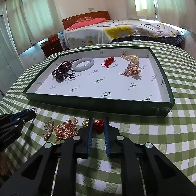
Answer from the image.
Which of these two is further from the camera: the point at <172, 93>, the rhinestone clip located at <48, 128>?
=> the rhinestone clip located at <48, 128>
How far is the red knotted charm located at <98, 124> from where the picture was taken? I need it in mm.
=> 125 millimetres
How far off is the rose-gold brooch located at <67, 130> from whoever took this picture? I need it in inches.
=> 5.3 inches
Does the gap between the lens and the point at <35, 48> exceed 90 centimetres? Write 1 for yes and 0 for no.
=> 1
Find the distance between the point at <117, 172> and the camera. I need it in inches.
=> 3.3 inches
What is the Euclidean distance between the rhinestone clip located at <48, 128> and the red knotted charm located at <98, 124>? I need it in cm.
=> 9.1 centimetres
